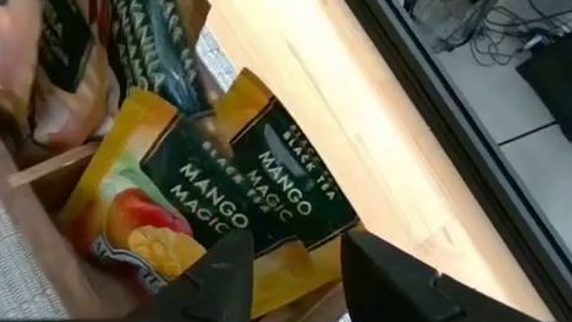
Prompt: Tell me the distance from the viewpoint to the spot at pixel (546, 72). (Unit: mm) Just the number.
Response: 1898

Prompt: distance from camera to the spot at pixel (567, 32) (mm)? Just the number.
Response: 1825

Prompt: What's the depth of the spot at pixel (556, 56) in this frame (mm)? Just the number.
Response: 1857

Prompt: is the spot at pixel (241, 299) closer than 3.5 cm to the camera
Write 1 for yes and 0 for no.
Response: 0

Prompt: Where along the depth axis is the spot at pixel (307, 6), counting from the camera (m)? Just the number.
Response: 0.257

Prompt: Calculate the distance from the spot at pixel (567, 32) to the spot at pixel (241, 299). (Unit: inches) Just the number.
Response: 87.6

